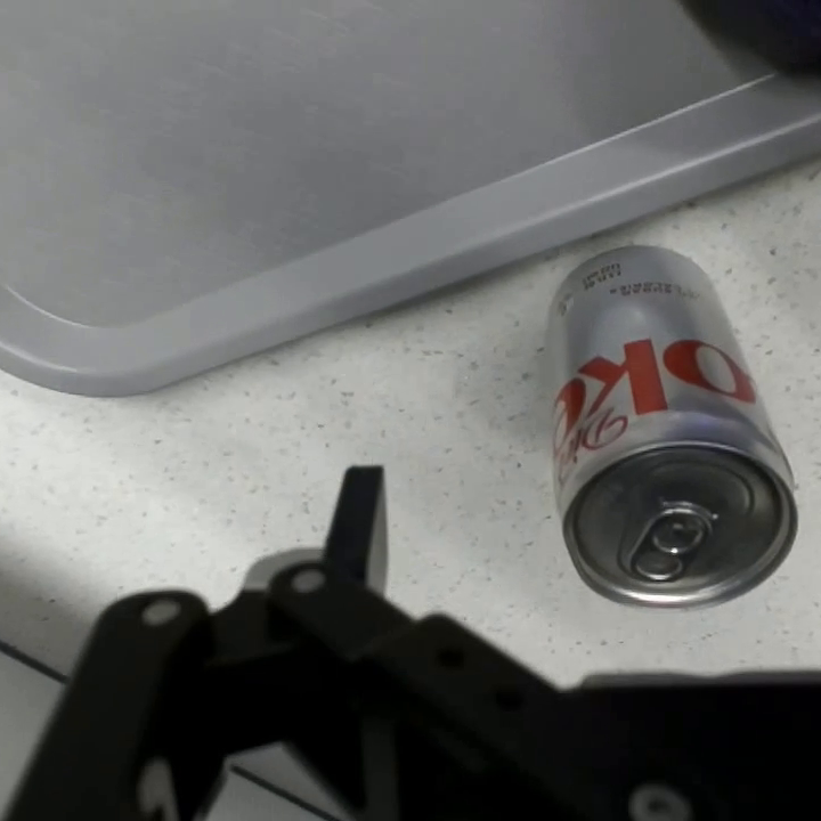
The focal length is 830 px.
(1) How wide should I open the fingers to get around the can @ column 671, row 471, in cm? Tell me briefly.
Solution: The can @ column 671, row 471 is roughly 5.1 cm across.
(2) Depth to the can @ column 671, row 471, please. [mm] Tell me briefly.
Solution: The camera is separated from the can @ column 671, row 471 by 184 mm.
